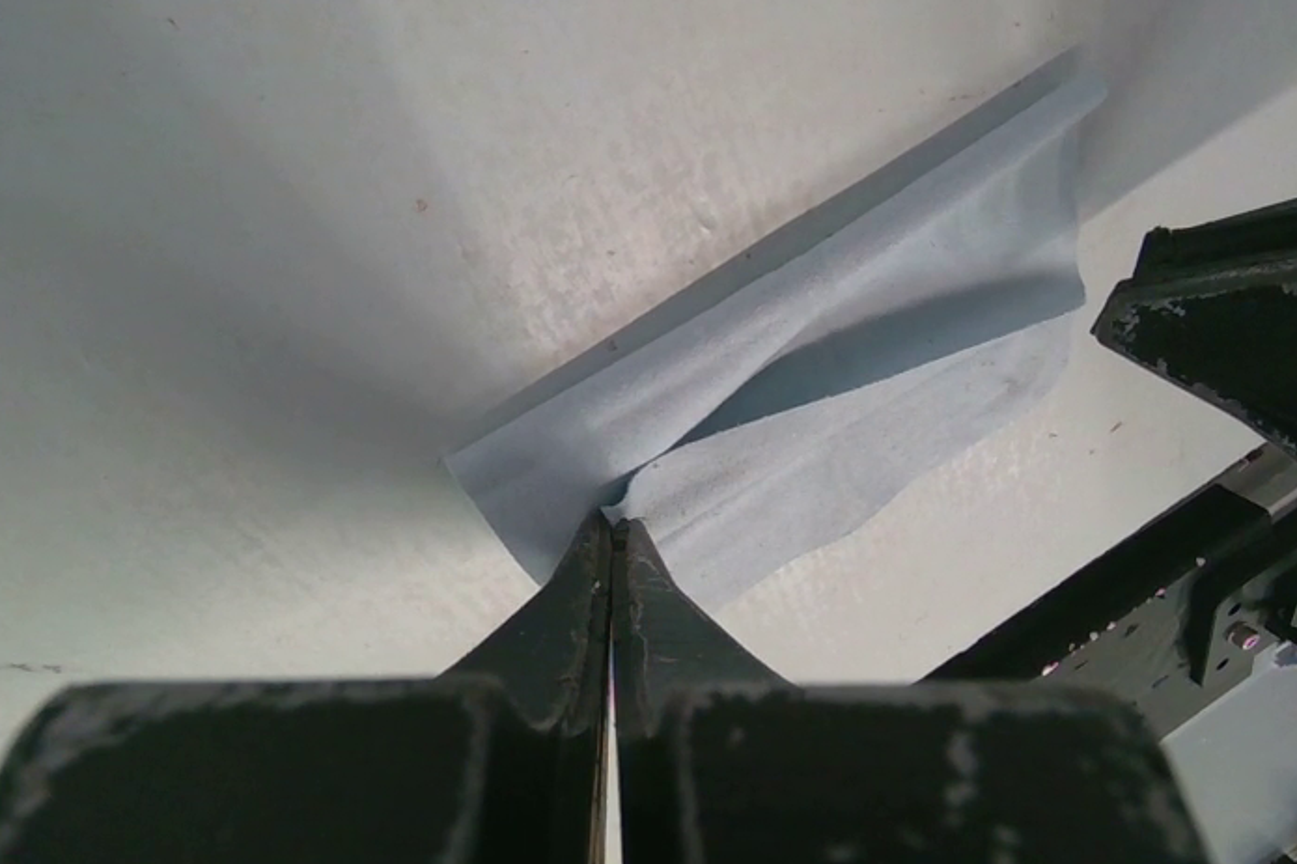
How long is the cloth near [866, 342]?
about 134 mm
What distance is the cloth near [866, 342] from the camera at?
about 160 mm
